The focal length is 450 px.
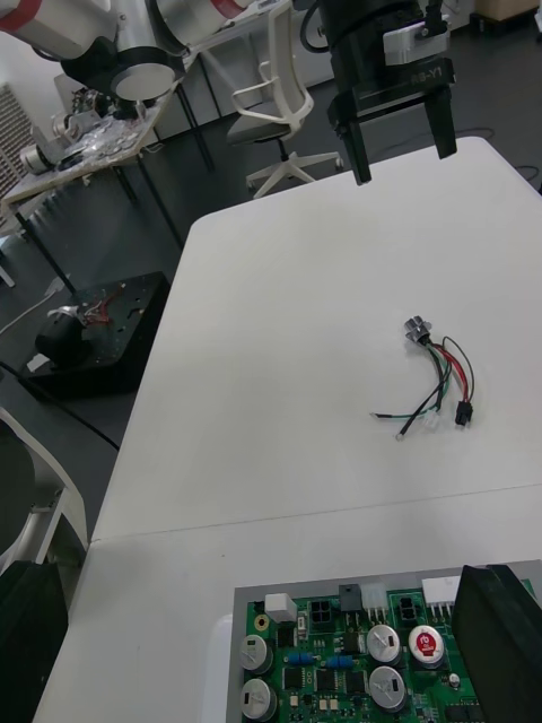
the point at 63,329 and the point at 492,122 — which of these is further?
the point at 492,122

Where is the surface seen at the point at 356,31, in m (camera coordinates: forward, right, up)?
(0.397, 0.083, 0.300)

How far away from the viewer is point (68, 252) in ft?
11.048

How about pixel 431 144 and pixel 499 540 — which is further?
pixel 431 144

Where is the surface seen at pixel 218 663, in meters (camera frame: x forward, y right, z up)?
(0.308, -0.032, -0.211)

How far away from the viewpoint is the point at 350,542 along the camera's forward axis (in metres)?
0.447

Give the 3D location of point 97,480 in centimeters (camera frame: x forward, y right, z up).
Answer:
(165.4, -62.5, -44.1)

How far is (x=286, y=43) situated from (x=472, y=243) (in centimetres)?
226.8

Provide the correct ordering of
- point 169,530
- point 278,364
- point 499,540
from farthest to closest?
point 278,364 → point 169,530 → point 499,540

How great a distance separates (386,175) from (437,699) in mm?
1000

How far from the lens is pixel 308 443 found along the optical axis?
550 millimetres

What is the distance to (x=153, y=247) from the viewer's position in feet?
9.567

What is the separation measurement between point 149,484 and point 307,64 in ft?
15.373

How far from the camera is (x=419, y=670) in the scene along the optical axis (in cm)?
23.4

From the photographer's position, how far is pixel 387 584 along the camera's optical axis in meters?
0.268

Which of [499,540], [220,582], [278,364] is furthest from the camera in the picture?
[278,364]

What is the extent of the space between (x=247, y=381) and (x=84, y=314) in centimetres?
172.1

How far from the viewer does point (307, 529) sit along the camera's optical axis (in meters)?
0.471

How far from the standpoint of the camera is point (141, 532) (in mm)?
535

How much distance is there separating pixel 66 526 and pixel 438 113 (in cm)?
59.0

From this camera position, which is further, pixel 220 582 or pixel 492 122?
pixel 492 122

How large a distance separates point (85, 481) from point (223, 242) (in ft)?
3.719

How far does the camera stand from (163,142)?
4.758m
